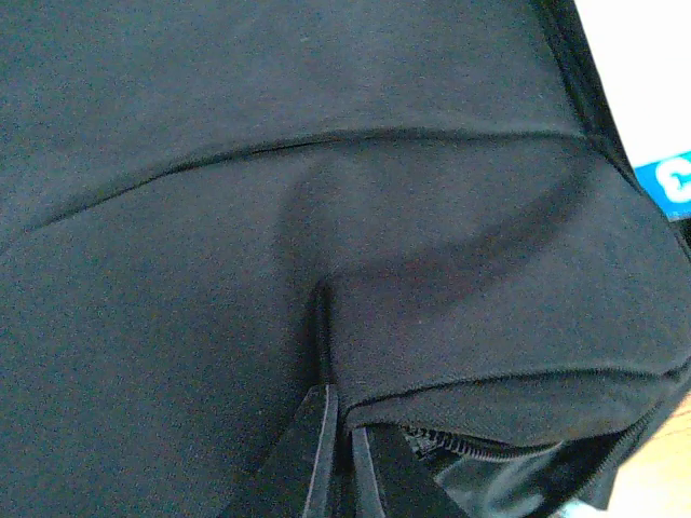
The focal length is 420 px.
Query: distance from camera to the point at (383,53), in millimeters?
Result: approx. 190 millimeters
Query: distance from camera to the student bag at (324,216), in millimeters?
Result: approx. 161 millimeters
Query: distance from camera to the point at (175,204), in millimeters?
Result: approx. 169 millimeters
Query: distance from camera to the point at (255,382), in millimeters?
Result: approx. 141 millimeters
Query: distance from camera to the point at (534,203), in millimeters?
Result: approx. 165 millimeters
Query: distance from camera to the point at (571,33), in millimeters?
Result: approx. 182 millimeters
